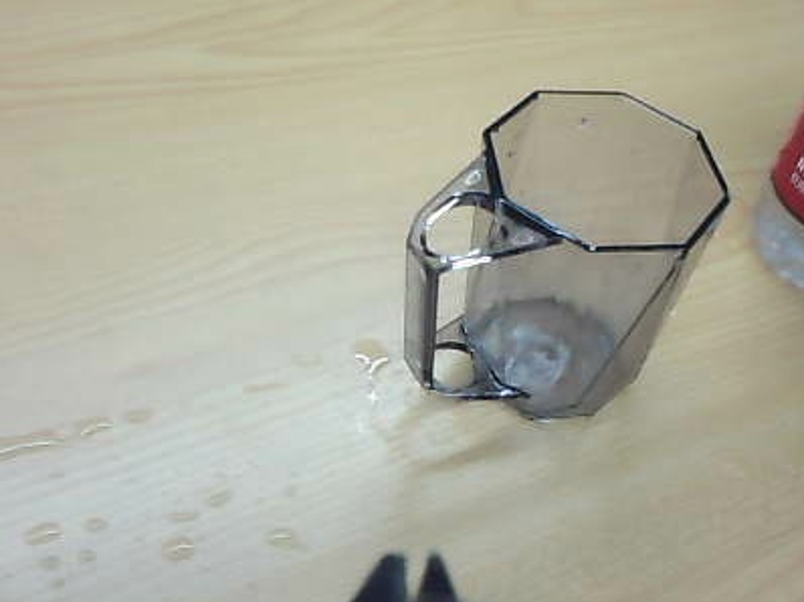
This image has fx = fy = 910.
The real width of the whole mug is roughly 8.9 cm.
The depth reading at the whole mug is 34.8 cm.
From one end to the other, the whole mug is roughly 12.8 cm.
